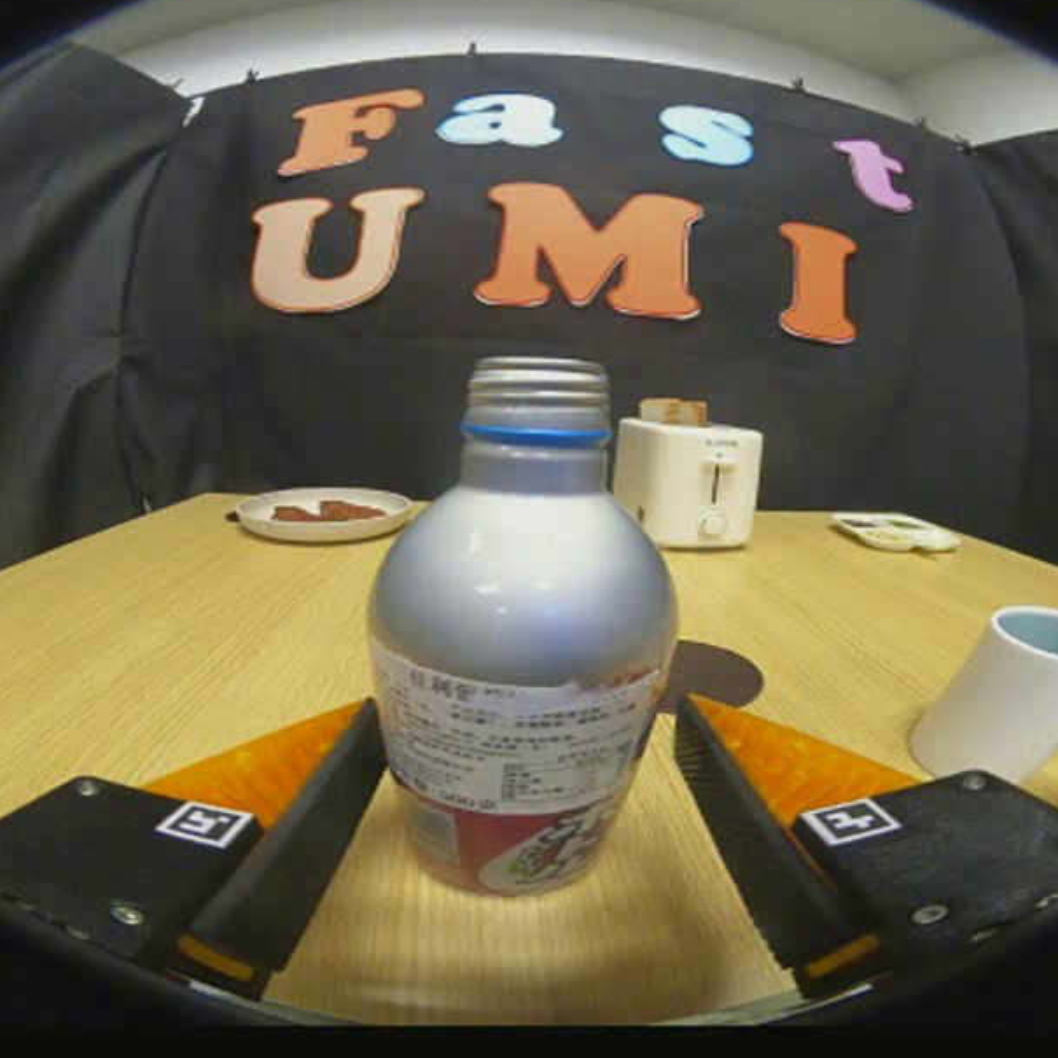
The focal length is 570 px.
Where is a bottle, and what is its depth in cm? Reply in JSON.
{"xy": [522, 651], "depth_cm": 9.6}
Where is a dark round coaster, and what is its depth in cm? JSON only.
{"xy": [714, 672], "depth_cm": 28.0}
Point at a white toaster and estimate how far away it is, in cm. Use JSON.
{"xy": [689, 478], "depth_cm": 52.7}
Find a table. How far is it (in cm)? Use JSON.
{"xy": [116, 651], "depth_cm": 25.3}
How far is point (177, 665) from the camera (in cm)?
25.1
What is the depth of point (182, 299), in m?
0.708
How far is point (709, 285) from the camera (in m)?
0.678
